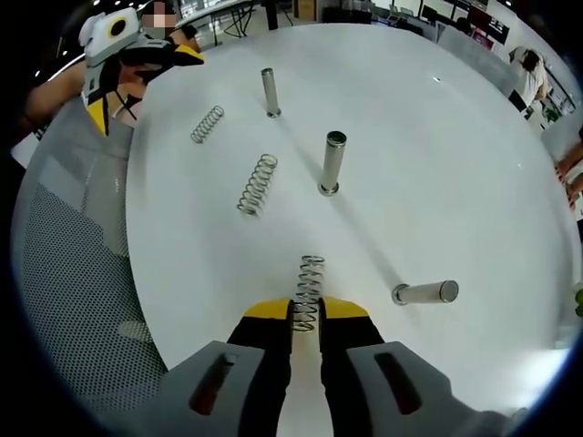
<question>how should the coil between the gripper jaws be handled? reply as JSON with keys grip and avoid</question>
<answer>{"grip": "light, steady pinch", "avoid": "squeezing hard or stretching the coils"}</answer>
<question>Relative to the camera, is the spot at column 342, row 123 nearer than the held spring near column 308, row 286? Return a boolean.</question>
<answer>False</answer>
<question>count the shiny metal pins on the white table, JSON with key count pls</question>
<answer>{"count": 3}</answer>
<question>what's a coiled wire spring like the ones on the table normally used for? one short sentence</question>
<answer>It stores energy when compressed and pushes back to its original shape.</answer>
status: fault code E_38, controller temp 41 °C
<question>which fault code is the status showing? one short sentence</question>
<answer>The fault code is E_38.</answer>
